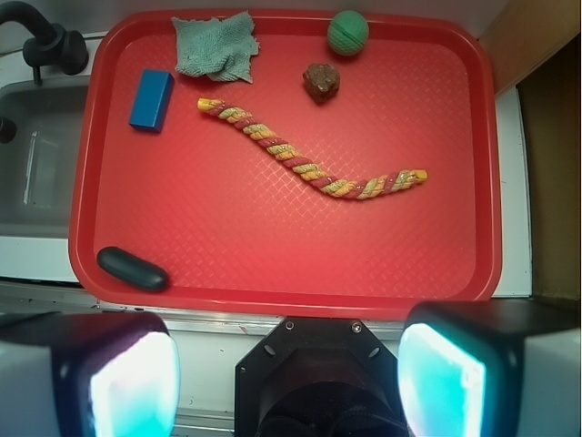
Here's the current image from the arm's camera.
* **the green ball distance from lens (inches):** 12.2
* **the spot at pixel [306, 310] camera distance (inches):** 11.7
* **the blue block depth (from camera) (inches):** 12.8
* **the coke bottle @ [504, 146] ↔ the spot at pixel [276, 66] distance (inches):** no coke bottle in this image
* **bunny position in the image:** not in view
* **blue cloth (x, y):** [216, 45]
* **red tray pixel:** [273, 296]
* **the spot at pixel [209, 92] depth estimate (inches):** 13.2
